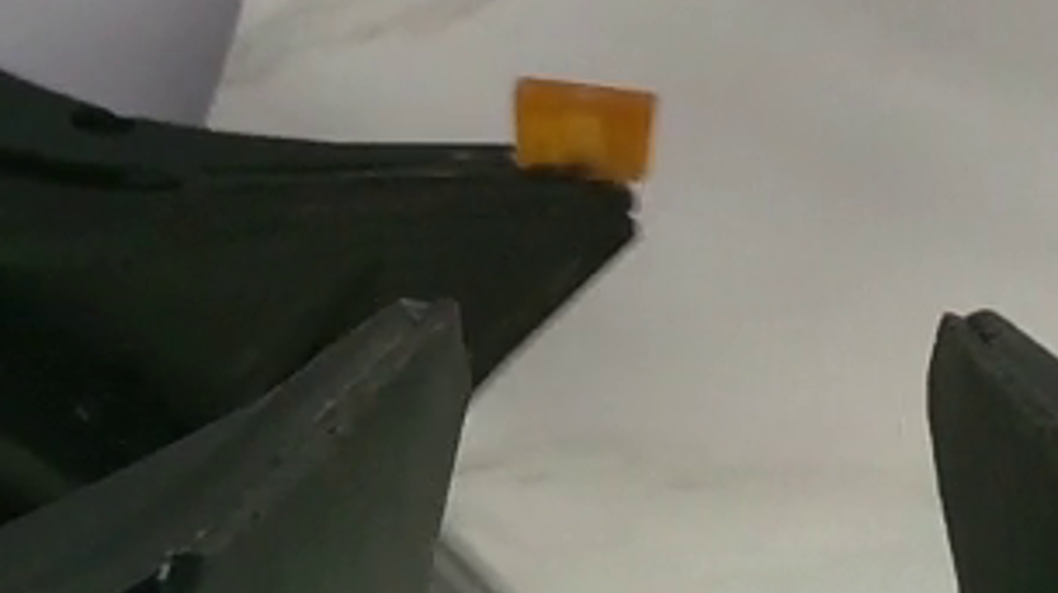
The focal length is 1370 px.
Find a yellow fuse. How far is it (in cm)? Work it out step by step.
Location: (577, 126)
Edge pixels: (514, 122), (649, 138)
Size in pixels = √((649 − 514)² + (138 − 122)²) = 136 px
Actual size ≈ 1.8 cm
Distance from the camera = focal length × actual size / size in pixels = 1370 × 1.8 / 136 = 18.1 cm
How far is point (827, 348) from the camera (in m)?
0.381
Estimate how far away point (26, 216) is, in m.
0.179
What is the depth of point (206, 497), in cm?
8.9
